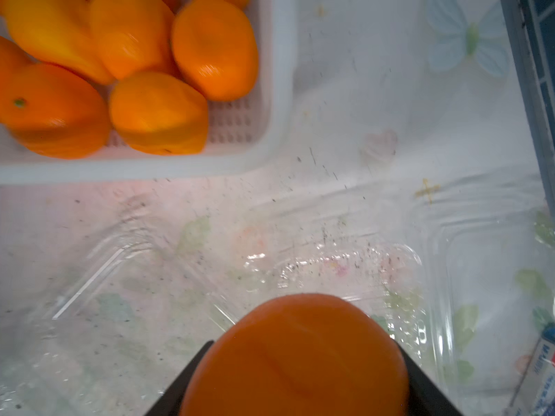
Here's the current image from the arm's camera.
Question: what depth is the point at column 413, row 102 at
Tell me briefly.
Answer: Depth: 24.2 centimeters.

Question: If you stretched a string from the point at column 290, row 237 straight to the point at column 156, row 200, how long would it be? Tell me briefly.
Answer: They're about 15.5 centimeters apart.

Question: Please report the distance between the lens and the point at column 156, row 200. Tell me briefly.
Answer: It's roughly 27.0 centimeters from the lens.

